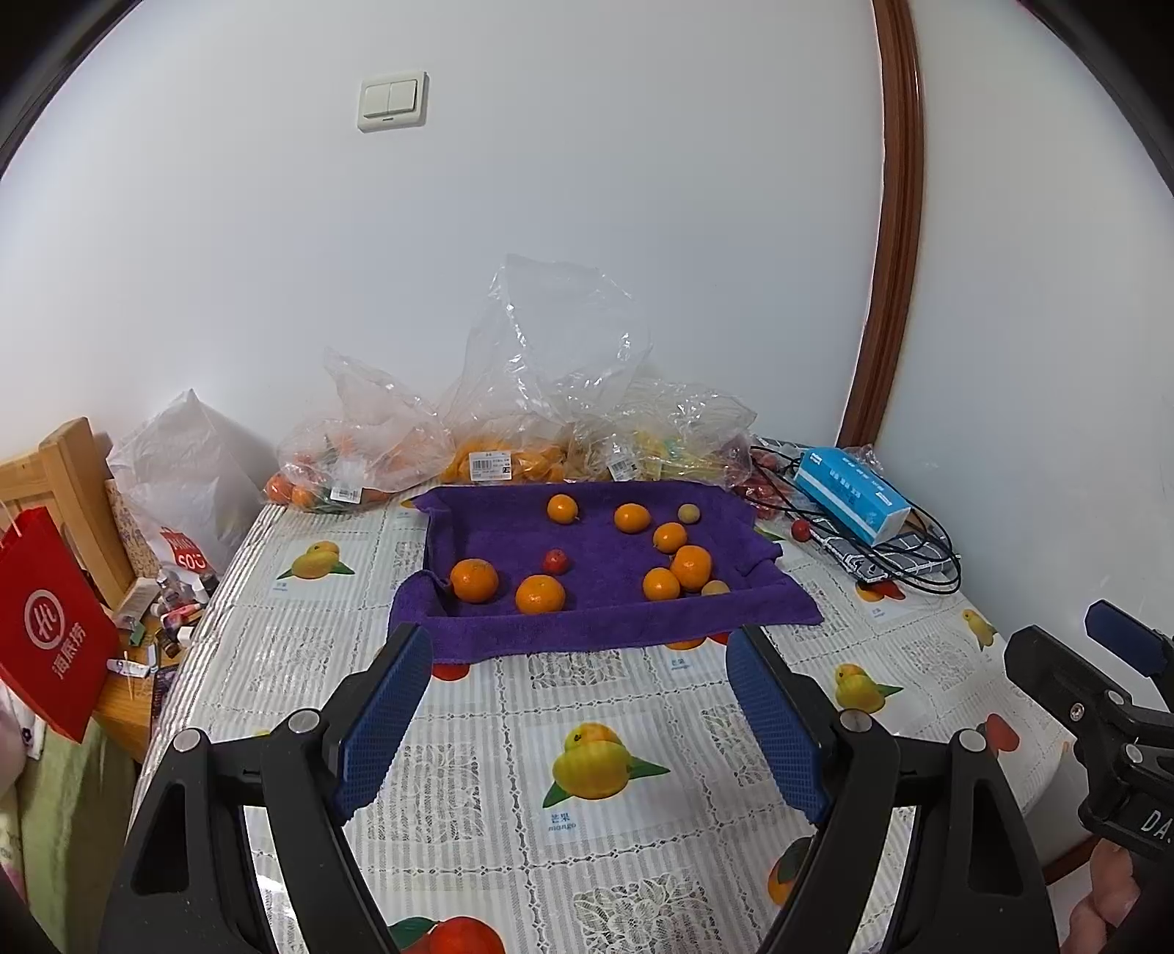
If the small red fruit at (556, 561) is pushed straight away from the blue tissue pack, which way does the small red fruit at (556, 561) slide in the image, left or right? -> left
If someone behind the camera can't find the blue tissue pack, should I say check to the right or left of the big orange at (475, 577)? -> right
On a crowded shelf, which would be easier to squeeze into a gap, the purple towel at (499, 525) or the big orange at (475, 577)? -> the big orange
A slot cut to match the width of the big orange at (475, 577) is used for the purple towel at (499, 525). Is the slot too narrow or too wide for it? -> too narrow
